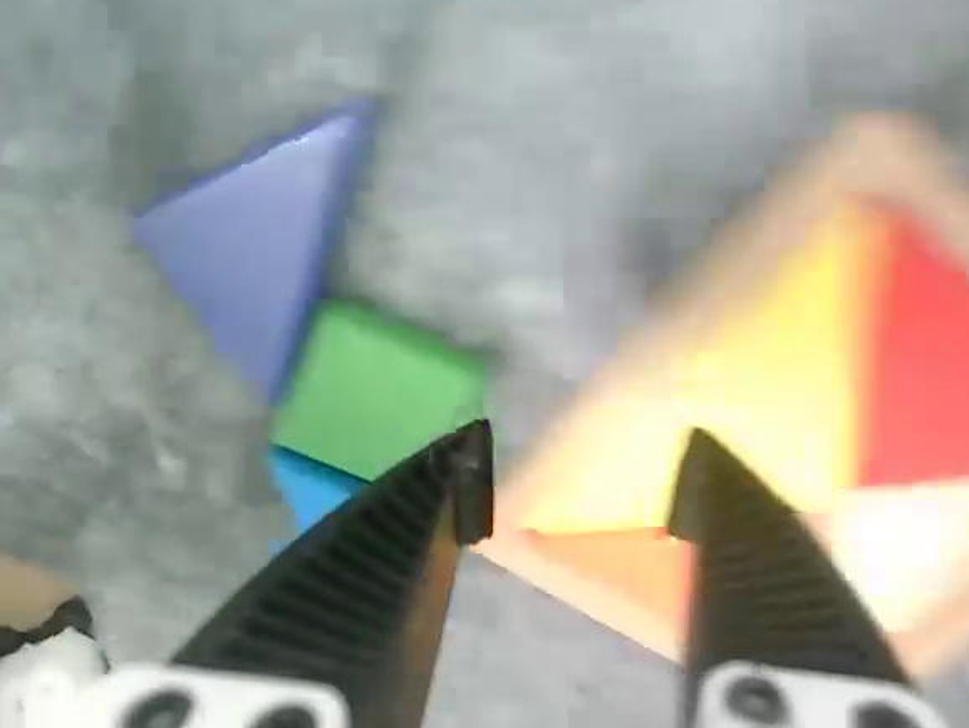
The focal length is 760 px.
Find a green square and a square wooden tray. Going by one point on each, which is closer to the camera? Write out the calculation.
Green square: pixel (378, 401), depth ≈ 17.2 cm
Square wooden tray: pixel (872, 158), depth ≈ 14.9 cm
Comparison: 14.9 < 17.2
Answer: square wooden tray
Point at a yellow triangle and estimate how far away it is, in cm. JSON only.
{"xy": [738, 401], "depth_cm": 17.1}
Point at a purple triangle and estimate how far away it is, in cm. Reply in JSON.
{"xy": [270, 232], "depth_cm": 16.3}
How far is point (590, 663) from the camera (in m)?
0.211
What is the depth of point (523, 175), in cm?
15.9
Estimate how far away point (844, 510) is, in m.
0.184
